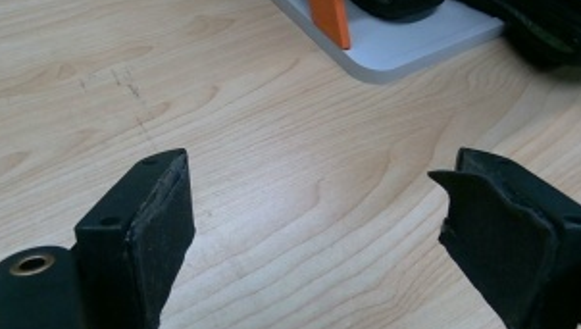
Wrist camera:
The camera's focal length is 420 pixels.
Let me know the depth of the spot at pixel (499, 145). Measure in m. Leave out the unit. 0.267
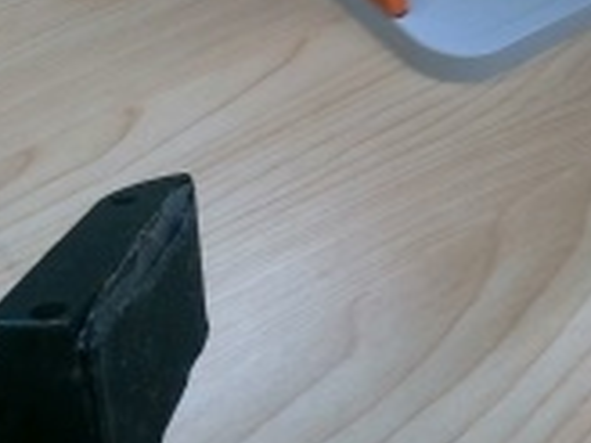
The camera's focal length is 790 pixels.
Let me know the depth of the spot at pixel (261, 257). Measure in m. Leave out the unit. 0.222
